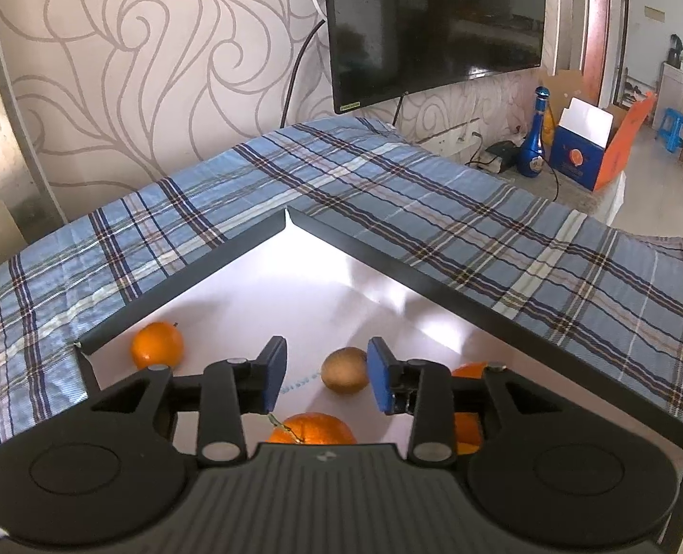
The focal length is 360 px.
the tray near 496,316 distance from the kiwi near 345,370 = 81 mm
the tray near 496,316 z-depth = 169 mm
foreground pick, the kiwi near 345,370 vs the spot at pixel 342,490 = the spot at pixel 342,490
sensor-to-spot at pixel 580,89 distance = 1115 mm
